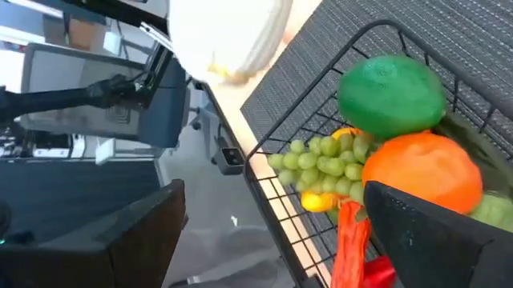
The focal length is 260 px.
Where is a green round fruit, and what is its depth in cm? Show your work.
Location: (390, 90)
Edges: (380, 56), (399, 134)
Apparent size = sqrt((399 - 380)^2 + (134 - 56)^2) = 80 px
Actual size ≈ 6.6 cm
Depth = focal length * actual size / apparent size = 260 * 6.6 / 80 = 21.4 cm
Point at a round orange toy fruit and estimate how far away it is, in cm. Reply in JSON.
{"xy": [421, 164], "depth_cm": 17.6}
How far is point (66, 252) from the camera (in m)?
0.046
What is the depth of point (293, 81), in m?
0.428
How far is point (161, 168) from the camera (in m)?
2.548
